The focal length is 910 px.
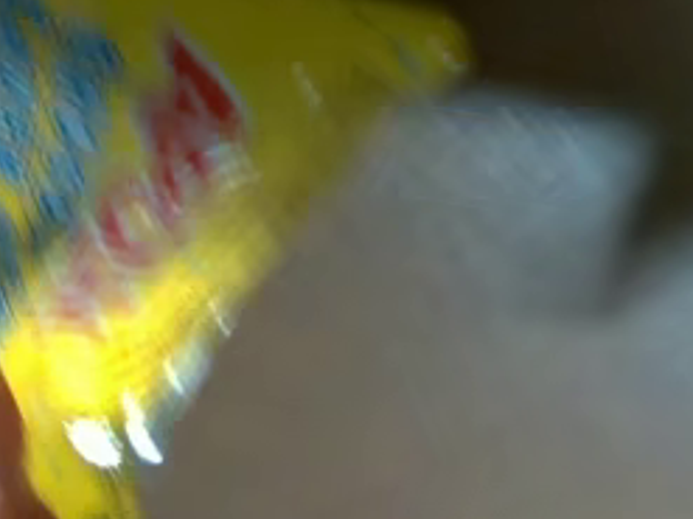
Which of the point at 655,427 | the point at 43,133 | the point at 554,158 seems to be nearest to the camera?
the point at 43,133

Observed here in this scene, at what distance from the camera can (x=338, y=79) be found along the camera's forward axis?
84mm

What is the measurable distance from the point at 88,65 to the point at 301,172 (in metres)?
0.02

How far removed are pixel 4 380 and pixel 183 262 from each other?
0.083ft

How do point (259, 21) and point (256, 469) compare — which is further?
point (256, 469)

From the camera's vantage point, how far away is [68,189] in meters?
0.08

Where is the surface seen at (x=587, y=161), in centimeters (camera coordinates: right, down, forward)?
(2.5, -1.1, 10.2)

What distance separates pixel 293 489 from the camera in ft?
0.47

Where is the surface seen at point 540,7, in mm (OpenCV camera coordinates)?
(19, -25, 92)

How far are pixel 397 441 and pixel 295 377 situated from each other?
0.71 inches

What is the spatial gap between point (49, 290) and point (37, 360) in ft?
0.04

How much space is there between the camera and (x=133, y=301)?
0.09 meters

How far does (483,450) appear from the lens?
0.13 m

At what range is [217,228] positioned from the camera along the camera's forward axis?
8.8 centimetres

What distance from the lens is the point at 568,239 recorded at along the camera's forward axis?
10.9 cm

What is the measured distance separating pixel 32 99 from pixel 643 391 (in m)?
0.08

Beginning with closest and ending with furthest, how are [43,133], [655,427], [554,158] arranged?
1. [43,133]
2. [554,158]
3. [655,427]

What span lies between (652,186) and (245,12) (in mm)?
49

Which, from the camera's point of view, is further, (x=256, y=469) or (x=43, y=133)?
(x=256, y=469)

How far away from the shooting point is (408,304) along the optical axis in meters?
0.12

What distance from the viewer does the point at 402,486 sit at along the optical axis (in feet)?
0.46

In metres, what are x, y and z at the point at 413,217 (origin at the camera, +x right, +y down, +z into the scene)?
(0.007, -0.005, 0.110)

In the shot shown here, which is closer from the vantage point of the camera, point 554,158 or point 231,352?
point 554,158
